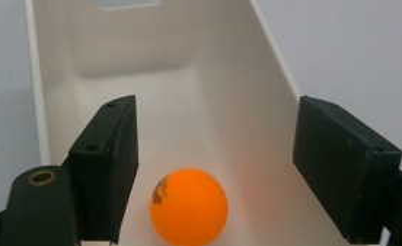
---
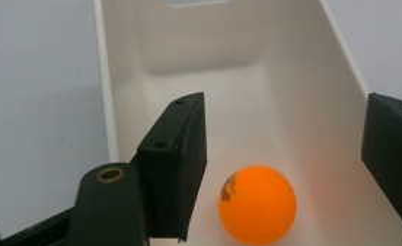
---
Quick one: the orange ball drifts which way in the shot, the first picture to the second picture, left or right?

right

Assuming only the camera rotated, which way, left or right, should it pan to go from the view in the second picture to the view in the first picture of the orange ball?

right

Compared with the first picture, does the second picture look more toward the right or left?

left

